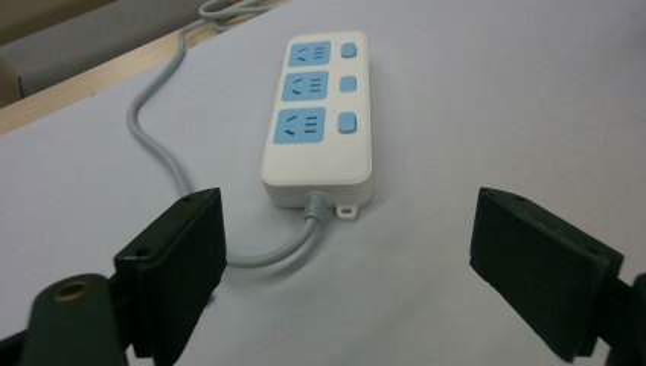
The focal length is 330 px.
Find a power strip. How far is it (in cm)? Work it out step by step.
Pixel: (317, 118)
Edge pixels: (271, 125), (369, 125)
Apparent size = 369 - 271 = 98 px
True size: about 6.8 cm
Distance = focal length * true size / apparent size = 330 * 6.8 / 98 = 22.9 cm
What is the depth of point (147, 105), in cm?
31.5
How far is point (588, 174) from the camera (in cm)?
21.8
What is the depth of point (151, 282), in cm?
6.5
